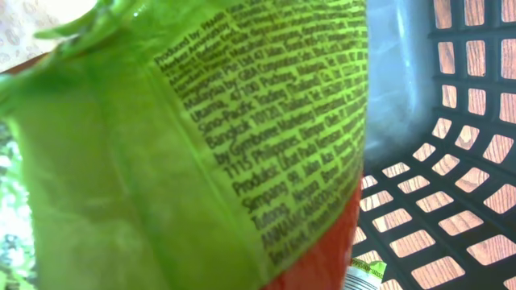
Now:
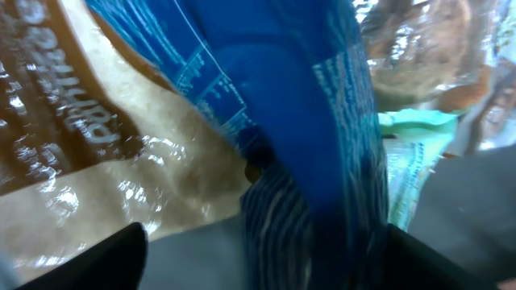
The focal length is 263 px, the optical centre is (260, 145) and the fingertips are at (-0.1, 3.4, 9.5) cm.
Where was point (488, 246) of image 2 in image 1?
[364, 161]
